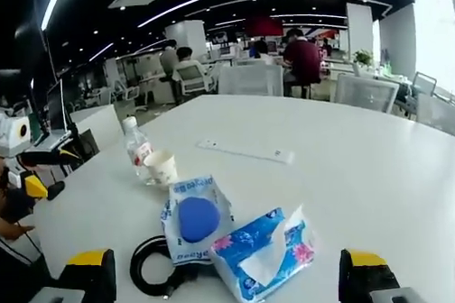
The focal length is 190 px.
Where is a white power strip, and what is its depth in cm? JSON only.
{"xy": [255, 151], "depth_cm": 54.4}
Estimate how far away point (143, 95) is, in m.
4.24
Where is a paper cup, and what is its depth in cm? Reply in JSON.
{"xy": [159, 161], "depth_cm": 42.9}
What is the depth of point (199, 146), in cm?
61.6
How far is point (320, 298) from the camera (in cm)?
19.8
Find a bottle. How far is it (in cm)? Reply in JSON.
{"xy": [137, 143], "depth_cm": 41.9}
